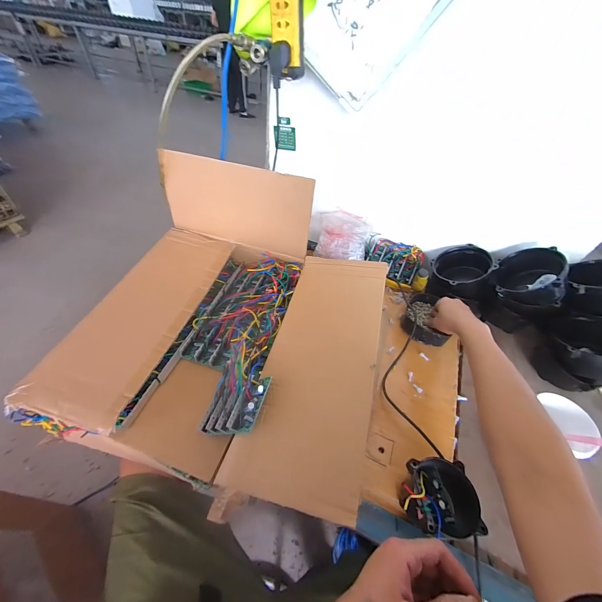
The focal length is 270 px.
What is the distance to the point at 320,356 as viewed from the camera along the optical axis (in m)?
0.446

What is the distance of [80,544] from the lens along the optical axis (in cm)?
90.4

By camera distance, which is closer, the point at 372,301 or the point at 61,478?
the point at 372,301

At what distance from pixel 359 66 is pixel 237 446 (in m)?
0.675

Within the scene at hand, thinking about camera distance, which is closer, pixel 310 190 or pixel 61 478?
pixel 310 190

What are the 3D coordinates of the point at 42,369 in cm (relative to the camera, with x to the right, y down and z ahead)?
(-41.0, 10.9, 43.7)

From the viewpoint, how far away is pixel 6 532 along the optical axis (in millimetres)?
613

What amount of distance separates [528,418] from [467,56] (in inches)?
26.52

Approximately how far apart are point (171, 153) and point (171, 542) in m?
0.727

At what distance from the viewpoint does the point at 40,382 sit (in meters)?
0.425

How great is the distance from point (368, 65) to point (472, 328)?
51.5 cm

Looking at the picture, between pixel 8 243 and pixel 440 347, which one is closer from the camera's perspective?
pixel 440 347

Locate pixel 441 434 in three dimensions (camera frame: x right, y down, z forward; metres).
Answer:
(0.267, 0.253, 0.523)

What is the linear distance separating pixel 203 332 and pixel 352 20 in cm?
61.8

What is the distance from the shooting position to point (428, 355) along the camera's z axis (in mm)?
633

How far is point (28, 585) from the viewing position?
0.598m

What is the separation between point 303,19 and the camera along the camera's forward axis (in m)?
0.478

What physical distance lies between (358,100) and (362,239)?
31.1 cm

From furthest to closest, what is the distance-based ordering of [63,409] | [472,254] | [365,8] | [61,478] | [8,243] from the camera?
[8,243] → [61,478] → [472,254] → [365,8] → [63,409]

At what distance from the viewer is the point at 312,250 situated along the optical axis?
33.81 inches

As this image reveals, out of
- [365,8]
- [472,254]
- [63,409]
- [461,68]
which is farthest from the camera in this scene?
[472,254]

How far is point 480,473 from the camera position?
1.524ft

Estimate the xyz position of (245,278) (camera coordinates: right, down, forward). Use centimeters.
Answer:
(-13.2, -5.4, 65.3)
